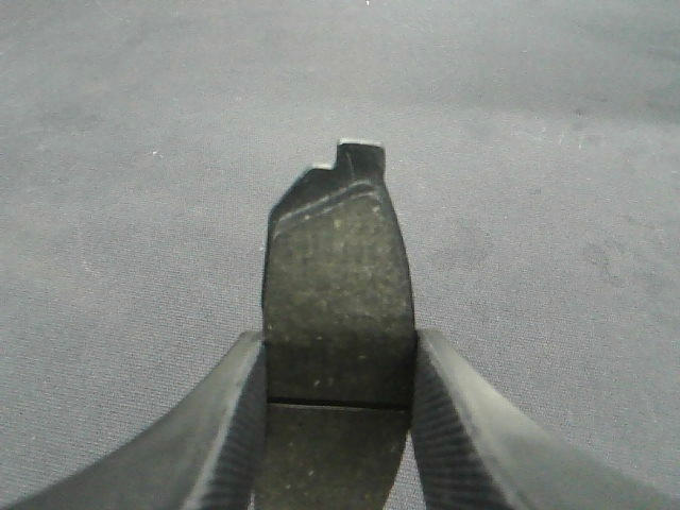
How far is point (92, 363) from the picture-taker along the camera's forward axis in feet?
1.212

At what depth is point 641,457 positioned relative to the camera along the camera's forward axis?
0.320 metres

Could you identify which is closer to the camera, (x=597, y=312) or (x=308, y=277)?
(x=308, y=277)

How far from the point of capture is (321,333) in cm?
11.7

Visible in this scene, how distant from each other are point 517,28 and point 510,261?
0.436 metres

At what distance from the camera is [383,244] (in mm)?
115

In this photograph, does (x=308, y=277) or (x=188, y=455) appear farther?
(x=308, y=277)

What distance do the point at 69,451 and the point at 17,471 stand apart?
0.103ft

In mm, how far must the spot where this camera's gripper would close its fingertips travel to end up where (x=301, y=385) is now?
10

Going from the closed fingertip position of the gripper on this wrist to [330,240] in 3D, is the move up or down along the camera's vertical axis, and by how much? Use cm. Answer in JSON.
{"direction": "up", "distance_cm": 3.0}

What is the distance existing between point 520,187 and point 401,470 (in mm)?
288

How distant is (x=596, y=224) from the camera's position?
0.454 m

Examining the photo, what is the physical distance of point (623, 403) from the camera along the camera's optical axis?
0.343 m

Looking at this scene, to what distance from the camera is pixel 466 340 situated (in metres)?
0.376

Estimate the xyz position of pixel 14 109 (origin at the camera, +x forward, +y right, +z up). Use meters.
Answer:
(0.592, -0.367, 0.144)

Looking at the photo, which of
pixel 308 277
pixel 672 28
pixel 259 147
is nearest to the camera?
pixel 308 277

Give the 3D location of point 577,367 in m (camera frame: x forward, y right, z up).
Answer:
(0.361, 0.162, -0.088)

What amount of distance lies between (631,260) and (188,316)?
0.352 m

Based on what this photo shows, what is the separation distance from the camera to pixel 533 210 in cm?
46.7

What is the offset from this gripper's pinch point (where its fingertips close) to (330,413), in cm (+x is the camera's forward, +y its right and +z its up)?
(0.2, -0.2, -1.1)

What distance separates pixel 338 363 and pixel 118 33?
74.0 cm

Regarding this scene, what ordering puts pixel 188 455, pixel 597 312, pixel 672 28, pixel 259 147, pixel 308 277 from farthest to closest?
1. pixel 672 28
2. pixel 259 147
3. pixel 597 312
4. pixel 308 277
5. pixel 188 455

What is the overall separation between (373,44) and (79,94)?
367 mm

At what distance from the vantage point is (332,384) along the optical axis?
12.0 centimetres

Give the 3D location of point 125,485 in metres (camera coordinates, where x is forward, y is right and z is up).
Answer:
(0.063, -0.025, -0.029)

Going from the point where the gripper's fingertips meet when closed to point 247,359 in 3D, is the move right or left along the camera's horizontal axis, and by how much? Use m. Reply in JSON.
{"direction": "left", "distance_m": 0.018}

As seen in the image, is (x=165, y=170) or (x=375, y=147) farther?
(x=165, y=170)
